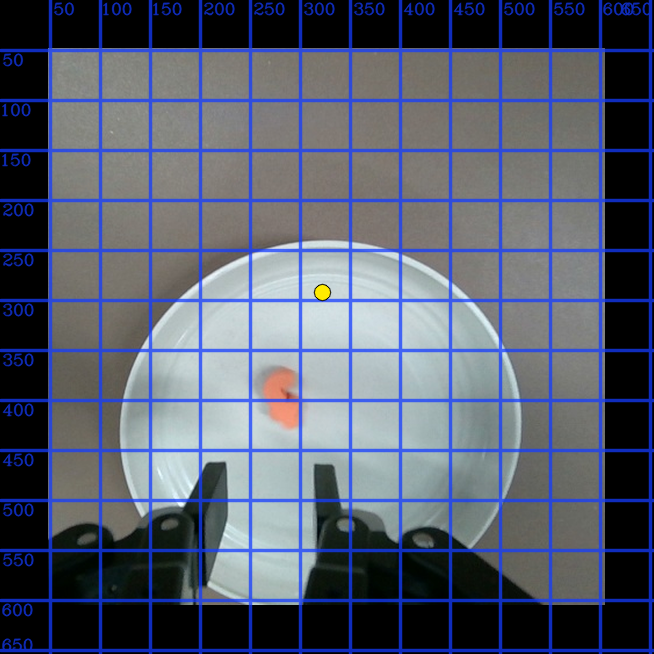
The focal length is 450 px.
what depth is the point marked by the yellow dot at 8.9 in
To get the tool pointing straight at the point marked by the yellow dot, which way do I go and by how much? Right by 0.9 in and up by 2.8 in
